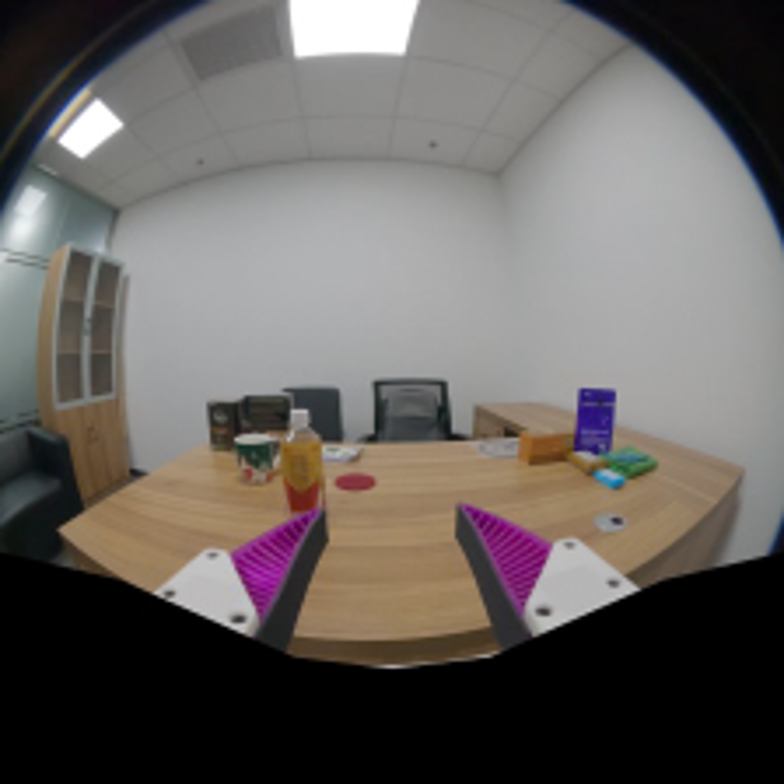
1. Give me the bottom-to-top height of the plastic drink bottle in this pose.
17.0 centimeters
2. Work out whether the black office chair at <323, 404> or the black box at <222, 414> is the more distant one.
the black office chair
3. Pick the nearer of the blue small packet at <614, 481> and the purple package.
the blue small packet
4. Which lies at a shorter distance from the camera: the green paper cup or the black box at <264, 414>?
the green paper cup
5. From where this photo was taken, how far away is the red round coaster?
63.8 centimeters
